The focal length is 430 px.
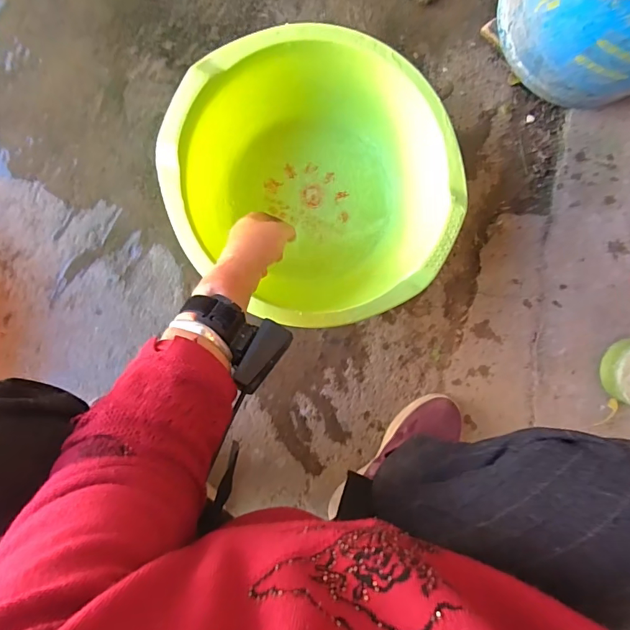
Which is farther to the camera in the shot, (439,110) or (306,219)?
(306,219)

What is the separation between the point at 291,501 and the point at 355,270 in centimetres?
37.3

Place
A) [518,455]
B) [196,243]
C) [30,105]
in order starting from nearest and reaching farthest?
[518,455]
[196,243]
[30,105]

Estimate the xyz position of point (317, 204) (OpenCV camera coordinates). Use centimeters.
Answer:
(0.3, -16.1, 62.8)

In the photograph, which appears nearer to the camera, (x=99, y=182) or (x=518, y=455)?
(x=518, y=455)

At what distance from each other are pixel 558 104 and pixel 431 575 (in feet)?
2.248

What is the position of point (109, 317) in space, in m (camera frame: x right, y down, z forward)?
(-0.303, 0.004, 0.632)

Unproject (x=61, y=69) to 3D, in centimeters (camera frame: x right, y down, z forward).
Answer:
(-35.3, -34.2, 59.9)

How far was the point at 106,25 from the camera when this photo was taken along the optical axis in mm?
599

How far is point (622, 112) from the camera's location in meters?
0.647

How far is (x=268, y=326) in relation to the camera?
0.415 meters

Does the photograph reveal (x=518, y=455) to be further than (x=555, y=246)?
No

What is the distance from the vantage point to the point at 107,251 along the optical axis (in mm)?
623

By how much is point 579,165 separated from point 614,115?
9.3 cm

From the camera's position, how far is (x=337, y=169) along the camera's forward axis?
643 millimetres

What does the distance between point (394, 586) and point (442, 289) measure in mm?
520

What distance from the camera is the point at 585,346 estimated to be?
2.199 ft

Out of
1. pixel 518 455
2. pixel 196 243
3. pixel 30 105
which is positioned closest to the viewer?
pixel 518 455

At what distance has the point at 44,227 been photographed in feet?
2.014

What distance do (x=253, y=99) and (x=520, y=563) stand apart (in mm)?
601

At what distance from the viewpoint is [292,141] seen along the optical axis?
0.648 meters

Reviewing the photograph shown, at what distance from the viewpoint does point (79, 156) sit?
0.611 metres

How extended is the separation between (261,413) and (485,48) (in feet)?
2.128
